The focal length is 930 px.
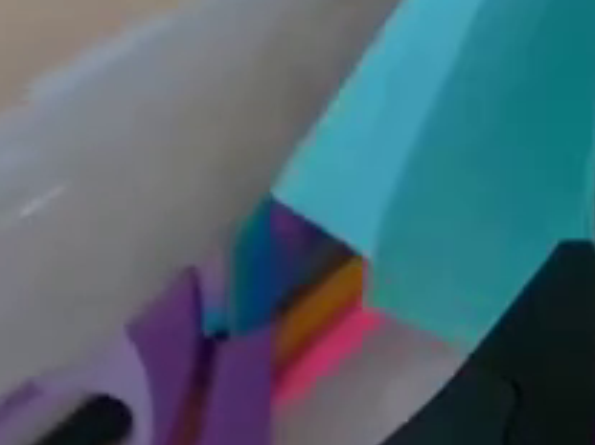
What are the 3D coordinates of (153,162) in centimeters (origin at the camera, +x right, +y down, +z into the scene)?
(-3.0, -1.4, 21.7)

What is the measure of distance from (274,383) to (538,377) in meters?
0.15

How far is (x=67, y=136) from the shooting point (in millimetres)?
218

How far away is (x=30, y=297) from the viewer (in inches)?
8.57

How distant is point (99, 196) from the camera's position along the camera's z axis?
21.8 centimetres

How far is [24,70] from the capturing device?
0.714 feet

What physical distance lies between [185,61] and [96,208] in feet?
0.12

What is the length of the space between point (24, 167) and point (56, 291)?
0.03 metres

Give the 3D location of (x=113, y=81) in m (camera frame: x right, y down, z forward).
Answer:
(-0.039, -0.032, 0.217)

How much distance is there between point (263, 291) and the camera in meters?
0.20

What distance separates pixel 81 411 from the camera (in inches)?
8.12

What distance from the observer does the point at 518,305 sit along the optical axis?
8.4 centimetres

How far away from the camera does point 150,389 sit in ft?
0.65

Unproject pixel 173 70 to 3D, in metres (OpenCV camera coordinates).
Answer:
(-0.027, -0.034, 0.217)

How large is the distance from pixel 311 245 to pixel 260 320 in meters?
0.02

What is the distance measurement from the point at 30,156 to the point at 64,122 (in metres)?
0.01

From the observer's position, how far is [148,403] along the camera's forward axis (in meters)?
0.20
